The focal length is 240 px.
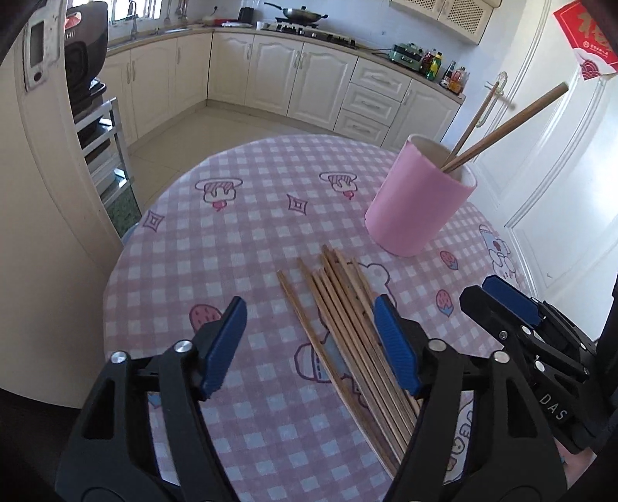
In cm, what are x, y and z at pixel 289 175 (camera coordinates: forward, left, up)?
(28.5, 2.7, 7.6)

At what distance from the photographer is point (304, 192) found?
0.272 m

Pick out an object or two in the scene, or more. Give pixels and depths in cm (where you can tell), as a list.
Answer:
- white door [560,153]
- pink cup [418,208]: 19.7 cm

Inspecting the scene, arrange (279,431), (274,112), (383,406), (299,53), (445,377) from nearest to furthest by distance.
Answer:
(445,377) → (279,431) → (383,406) → (299,53) → (274,112)

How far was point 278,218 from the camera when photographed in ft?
0.781

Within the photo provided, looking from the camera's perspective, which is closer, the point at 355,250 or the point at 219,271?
the point at 219,271

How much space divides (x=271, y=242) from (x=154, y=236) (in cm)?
11.3

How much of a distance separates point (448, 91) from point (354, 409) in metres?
1.908

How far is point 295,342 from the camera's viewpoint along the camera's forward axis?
16.6cm

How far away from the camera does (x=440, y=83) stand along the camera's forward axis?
1333 mm

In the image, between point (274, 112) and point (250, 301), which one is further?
point (274, 112)

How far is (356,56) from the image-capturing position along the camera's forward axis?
1274 millimetres

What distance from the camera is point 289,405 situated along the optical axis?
13.5 centimetres

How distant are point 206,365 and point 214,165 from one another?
0.254 metres

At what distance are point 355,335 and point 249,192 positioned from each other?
7.01 inches

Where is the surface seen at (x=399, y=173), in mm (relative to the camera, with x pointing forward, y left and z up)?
(199, -80, 58)

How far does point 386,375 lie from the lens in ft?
0.520

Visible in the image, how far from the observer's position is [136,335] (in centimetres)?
13.3
